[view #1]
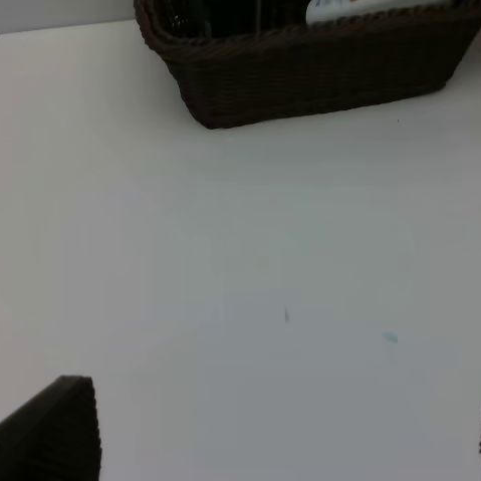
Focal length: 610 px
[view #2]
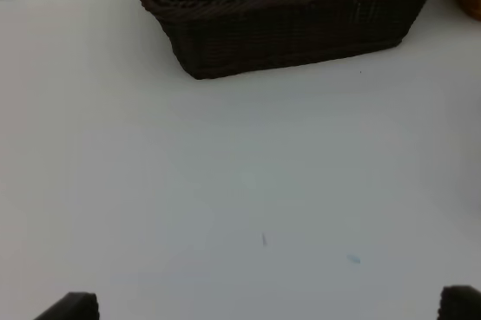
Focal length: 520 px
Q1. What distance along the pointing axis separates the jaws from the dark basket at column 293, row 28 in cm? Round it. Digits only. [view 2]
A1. 42

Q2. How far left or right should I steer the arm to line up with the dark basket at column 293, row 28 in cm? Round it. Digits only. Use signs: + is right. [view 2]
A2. +4

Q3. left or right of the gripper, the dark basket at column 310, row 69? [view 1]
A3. right

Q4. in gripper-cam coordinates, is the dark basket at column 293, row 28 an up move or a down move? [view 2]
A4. up

